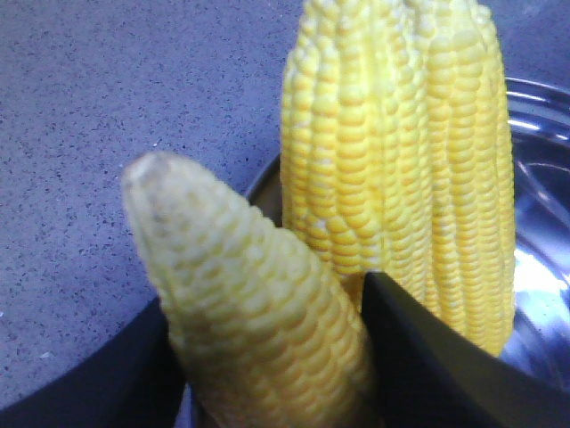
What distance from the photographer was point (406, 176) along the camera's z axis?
123 mm

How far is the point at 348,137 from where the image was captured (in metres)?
0.114

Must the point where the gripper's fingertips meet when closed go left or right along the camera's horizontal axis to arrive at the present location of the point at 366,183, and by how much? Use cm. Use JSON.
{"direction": "right", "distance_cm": 2.5}

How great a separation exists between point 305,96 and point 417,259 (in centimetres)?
6.5

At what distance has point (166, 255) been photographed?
3.33 inches

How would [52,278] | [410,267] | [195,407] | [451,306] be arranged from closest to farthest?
[195,407] → [410,267] → [451,306] → [52,278]

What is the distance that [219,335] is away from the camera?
3.48 inches

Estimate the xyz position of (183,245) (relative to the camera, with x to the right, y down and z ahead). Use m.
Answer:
(-0.017, 0.010, 0.084)

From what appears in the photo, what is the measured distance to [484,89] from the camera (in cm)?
14.2

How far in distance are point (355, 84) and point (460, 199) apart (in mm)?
73

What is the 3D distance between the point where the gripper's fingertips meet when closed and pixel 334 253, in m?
0.023

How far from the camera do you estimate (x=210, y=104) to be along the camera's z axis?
34.2 centimetres

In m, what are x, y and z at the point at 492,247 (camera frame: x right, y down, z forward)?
(0.083, 0.020, 0.169)

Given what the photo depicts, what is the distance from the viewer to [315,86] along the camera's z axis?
113 mm

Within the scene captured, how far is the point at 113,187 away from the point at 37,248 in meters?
0.059

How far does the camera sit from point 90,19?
369 mm

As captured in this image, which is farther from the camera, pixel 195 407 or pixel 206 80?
pixel 206 80

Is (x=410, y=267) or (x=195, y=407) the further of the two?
(x=410, y=267)

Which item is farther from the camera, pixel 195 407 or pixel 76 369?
pixel 195 407

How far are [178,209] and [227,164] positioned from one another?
0.238m

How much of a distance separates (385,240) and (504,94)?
0.067 m

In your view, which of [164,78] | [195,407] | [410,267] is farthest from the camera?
[164,78]

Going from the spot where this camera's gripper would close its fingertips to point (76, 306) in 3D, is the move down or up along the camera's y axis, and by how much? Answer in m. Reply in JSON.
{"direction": "down", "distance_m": 0.036}

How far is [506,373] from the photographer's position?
0.072 m

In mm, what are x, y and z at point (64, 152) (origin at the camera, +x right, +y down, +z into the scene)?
(-146, -30, 308)

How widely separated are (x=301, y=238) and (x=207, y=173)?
0.166 ft

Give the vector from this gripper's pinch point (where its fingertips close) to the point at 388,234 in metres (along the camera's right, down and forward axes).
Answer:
(0.033, -0.018, 0.009)
